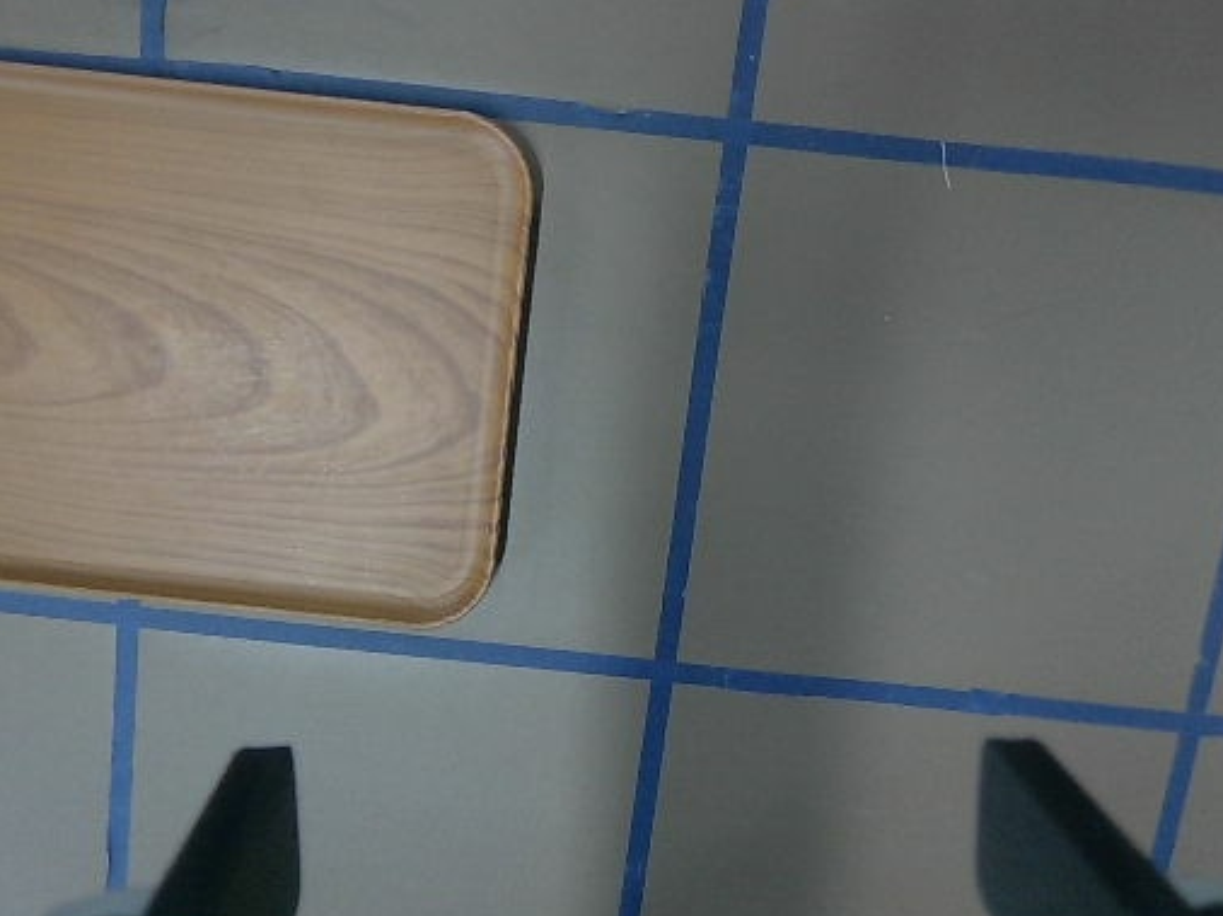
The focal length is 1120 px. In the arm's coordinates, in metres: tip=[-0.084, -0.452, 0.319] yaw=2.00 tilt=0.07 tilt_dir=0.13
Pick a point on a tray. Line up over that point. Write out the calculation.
Tray: pixel (131, 334)
Going straight down, the gripper lands at: (587, 372)
Offset right in the picture ~ -0.195 m
Offset up in the picture ~ 0.018 m
Picture right, in the arm's axes = (cos(yaw), sin(yaw)) = (cos(2.00), sin(2.00)) = (-0.416, 0.909)
Picture up, in the arm's axes = (-sin(yaw), cos(yaw)) = (-0.909, -0.416)
Move = offset right * picture right + offset up * picture up = -0.195 * (-0.416, 0.909) + 0.018 * (-0.909, -0.416) = (0.065, -0.185) m
New position = tip + move = (-0.084, -0.452) + (0.065, -0.185) = (-0.019, -0.637) m
Length of the move = sqrt(0.065**2 + (-0.185)**2) = 0.196 m
Lined up before the move (within 0.02 m)? 0.196 >= 0.02, so no
